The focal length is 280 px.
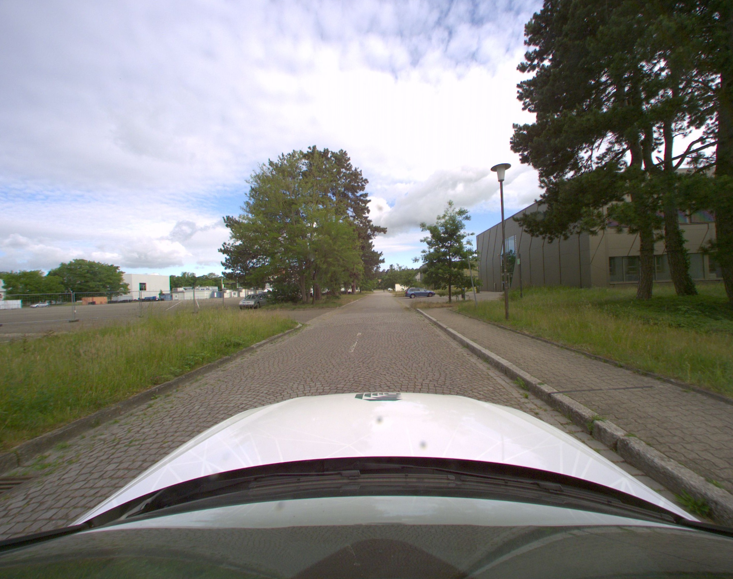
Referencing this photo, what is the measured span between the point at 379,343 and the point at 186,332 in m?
4.79

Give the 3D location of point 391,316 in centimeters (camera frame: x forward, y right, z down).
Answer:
(1514, 134, 146)

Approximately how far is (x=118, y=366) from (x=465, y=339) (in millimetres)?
7663

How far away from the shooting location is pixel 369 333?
9535 mm

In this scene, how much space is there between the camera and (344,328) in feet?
37.0

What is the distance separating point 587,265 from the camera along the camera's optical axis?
22910mm

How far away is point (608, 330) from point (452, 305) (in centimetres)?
1243

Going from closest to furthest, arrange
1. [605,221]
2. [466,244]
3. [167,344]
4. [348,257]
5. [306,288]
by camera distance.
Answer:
1. [167,344]
2. [605,221]
3. [466,244]
4. [348,257]
5. [306,288]

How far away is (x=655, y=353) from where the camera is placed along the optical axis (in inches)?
173

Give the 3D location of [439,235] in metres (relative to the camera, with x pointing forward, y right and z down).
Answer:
(20.67, 5.46, -3.96)

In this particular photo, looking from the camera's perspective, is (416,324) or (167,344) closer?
(167,344)

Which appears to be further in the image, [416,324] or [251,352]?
[416,324]

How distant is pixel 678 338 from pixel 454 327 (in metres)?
5.56

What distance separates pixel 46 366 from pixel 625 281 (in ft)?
105

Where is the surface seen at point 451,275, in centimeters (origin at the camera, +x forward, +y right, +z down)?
(2144, 662, -106)

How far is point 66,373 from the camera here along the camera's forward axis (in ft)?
15.4

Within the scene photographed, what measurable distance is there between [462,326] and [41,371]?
10.2 m

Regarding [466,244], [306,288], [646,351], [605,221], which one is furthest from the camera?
[306,288]

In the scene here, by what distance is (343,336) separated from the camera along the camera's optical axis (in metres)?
9.31

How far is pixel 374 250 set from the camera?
5700cm

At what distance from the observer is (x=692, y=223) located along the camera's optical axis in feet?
71.8

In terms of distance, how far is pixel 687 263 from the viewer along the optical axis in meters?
13.0

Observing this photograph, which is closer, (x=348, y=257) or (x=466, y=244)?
(x=466, y=244)
